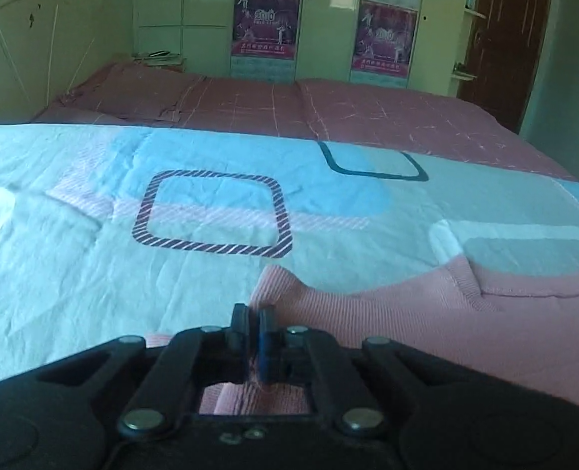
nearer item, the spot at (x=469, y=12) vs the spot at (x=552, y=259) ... the spot at (x=552, y=259)
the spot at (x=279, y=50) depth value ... 2046 mm
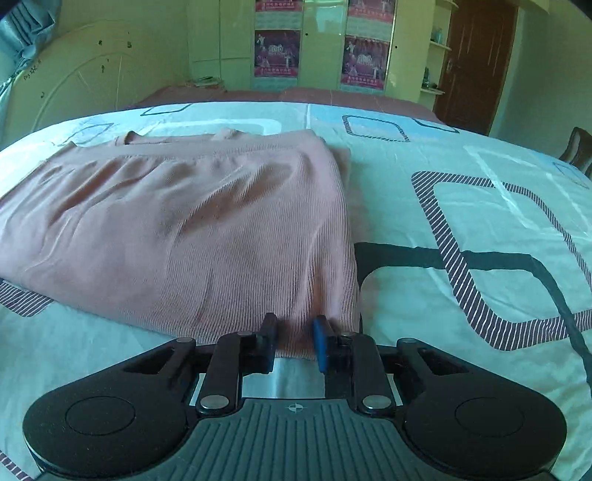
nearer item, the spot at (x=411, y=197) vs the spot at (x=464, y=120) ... the spot at (x=411, y=197)
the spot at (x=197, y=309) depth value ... 157 mm
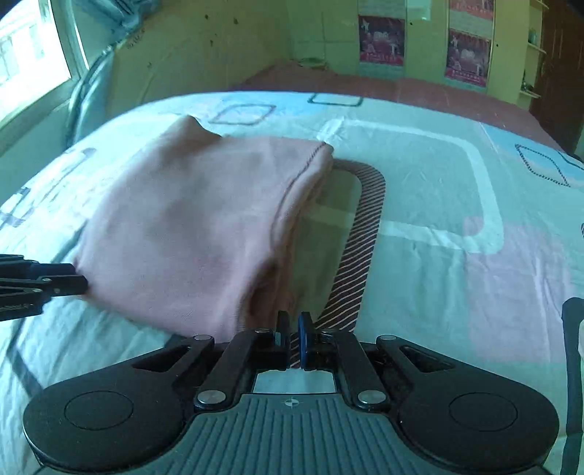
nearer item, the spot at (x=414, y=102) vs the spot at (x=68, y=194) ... the spot at (x=68, y=194)
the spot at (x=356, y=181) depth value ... 281 mm
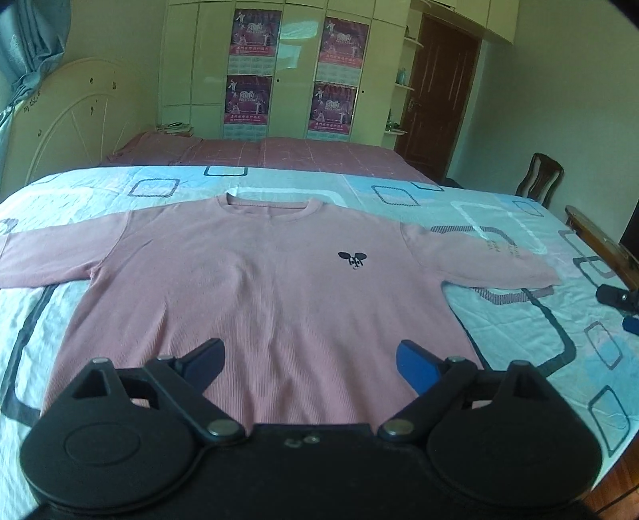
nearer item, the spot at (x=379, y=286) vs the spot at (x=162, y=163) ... the spot at (x=379, y=286)
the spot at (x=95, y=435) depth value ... 46 mm
